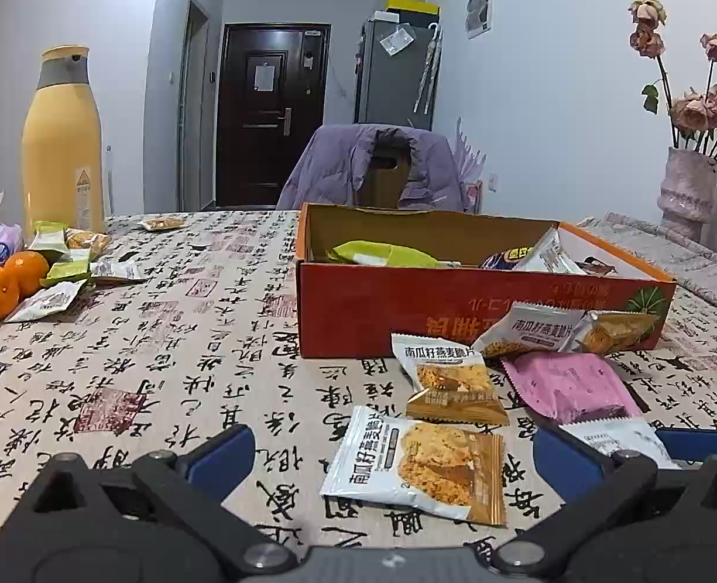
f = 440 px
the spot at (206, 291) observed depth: 41 centimetres.
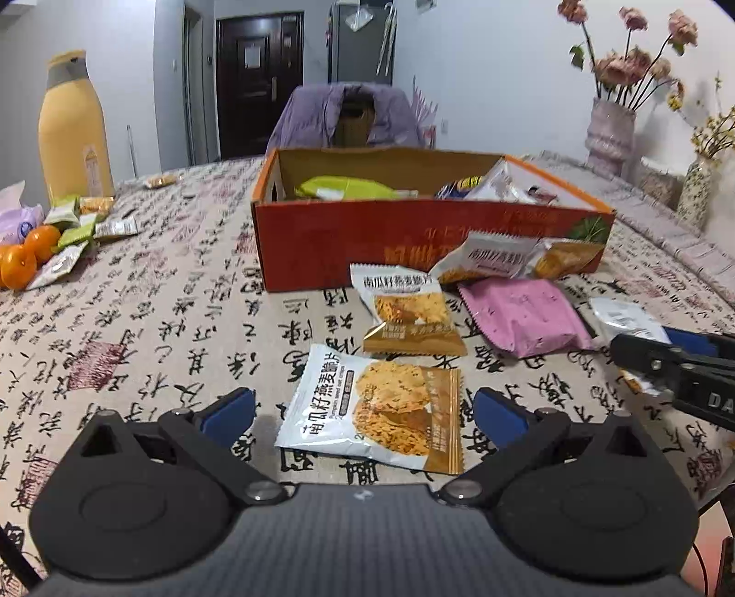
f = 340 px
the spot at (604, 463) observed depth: 6 centimetres.
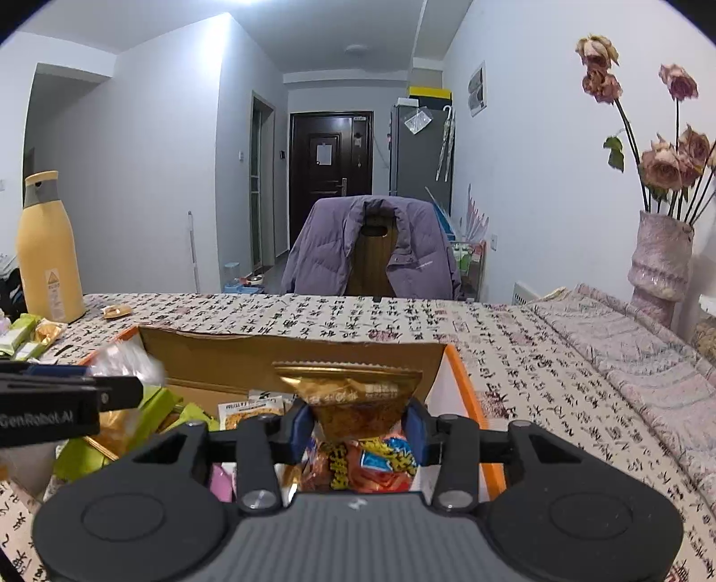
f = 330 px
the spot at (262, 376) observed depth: 31 centimetres.
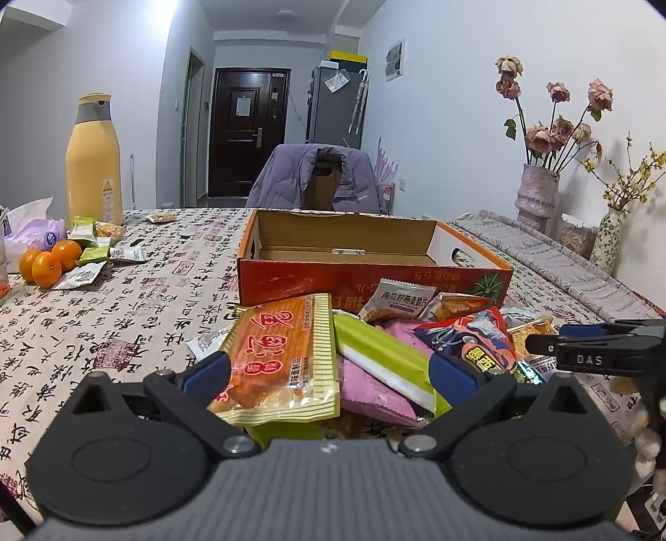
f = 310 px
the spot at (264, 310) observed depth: 26 centimetres.
